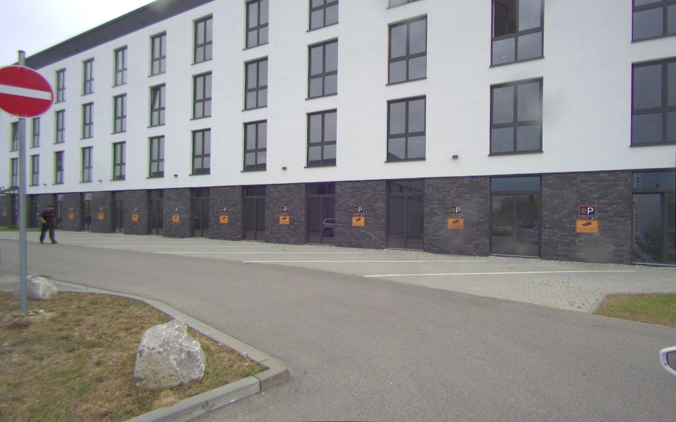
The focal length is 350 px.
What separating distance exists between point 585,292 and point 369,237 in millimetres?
9169

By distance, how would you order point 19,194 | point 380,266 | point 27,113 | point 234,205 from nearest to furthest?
point 27,113 → point 380,266 → point 234,205 → point 19,194

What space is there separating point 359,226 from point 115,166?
19643 mm

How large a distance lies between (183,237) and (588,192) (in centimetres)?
1842

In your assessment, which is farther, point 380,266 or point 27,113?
point 380,266

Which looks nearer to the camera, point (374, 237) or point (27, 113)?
point (27, 113)

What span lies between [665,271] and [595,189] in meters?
3.11

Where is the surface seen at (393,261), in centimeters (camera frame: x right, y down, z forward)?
(158, 140, 1043)

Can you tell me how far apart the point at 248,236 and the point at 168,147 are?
26.8ft

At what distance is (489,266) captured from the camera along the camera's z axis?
968 centimetres

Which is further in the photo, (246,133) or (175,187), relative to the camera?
(175,187)

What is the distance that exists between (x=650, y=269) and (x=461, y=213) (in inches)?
220

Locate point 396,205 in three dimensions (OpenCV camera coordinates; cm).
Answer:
(243, -34, 1495)

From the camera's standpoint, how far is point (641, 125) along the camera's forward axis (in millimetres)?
11016

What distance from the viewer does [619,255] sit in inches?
434

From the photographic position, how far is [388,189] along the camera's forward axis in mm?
15045

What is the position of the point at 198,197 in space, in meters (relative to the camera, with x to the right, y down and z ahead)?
(-8.36, -0.92, 20.36)

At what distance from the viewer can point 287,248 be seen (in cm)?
1395

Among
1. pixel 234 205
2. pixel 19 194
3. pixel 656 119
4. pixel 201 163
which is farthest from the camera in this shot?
pixel 19 194

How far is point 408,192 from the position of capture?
566 inches

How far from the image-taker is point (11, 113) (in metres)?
4.03

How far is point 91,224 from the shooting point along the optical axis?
25.3 m

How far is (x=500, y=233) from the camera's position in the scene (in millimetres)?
12963
